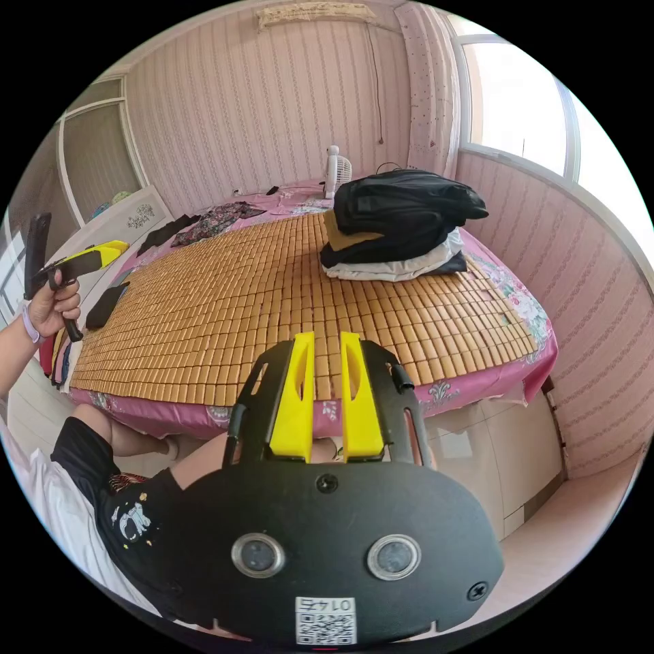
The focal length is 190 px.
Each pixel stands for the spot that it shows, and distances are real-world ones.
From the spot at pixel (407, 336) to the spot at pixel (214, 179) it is 207.7 centimeters.
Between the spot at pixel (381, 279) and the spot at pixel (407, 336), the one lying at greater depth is the spot at pixel (381, 279).
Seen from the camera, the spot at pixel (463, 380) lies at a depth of 27.4 centimeters.
